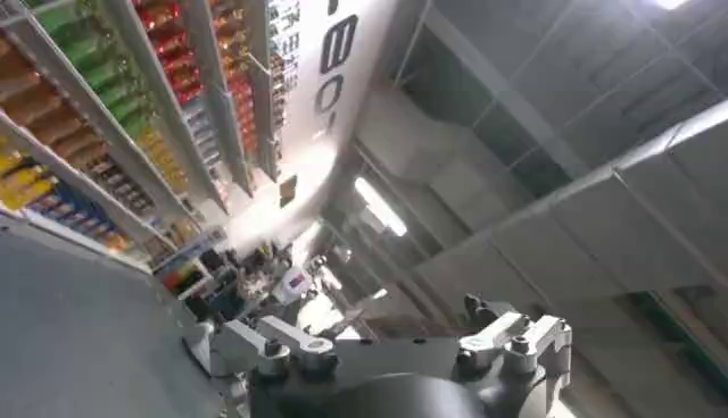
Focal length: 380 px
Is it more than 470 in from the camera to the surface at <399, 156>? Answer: No.
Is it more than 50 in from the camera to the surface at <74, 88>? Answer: Yes.
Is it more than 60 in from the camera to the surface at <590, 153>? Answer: Yes.
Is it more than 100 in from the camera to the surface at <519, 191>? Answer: Yes.
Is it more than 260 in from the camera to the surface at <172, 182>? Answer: No.
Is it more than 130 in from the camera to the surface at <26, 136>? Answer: No.
